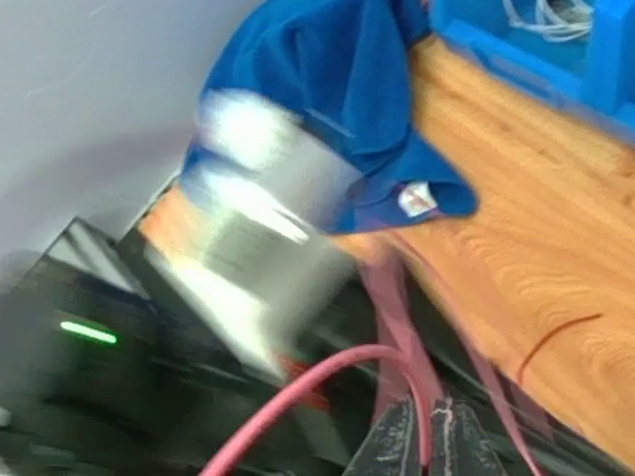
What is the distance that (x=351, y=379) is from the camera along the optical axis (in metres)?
0.299

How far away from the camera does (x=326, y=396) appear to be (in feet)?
0.984

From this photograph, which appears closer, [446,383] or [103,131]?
[446,383]

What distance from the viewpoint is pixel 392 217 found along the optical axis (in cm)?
68.8

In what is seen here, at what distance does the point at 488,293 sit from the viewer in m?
0.625

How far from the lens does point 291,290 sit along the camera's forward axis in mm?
290

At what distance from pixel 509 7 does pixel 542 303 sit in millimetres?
223

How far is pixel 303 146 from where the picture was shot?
0.292 m

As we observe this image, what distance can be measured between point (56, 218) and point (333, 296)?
607 mm

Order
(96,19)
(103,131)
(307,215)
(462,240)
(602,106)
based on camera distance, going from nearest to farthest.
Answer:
(307,215)
(602,106)
(462,240)
(96,19)
(103,131)

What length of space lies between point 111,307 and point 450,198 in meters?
0.371

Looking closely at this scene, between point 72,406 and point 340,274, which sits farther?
point 72,406

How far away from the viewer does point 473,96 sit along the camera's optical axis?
27.47 inches

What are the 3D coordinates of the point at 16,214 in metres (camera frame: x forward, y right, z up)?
(0.833, -0.255, 0.018)

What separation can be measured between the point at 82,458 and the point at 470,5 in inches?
17.34

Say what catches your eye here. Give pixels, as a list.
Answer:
- red cable (241, 439)

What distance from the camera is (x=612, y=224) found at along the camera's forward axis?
0.597 m

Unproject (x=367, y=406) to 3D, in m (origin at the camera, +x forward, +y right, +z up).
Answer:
(0.301, 0.017, -0.056)
